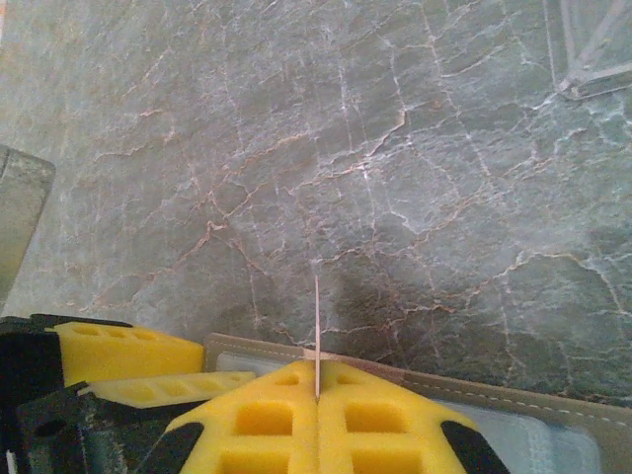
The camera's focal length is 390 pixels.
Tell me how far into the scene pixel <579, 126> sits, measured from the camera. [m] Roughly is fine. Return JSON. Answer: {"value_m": 0.10}
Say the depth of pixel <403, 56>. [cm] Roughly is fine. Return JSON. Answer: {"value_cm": 13}
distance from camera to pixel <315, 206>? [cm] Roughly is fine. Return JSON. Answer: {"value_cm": 15}
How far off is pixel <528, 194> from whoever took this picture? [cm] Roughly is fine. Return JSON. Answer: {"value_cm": 10}
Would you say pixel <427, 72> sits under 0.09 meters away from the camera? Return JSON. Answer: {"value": false}
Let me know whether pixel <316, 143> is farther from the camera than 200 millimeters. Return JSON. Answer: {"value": false}
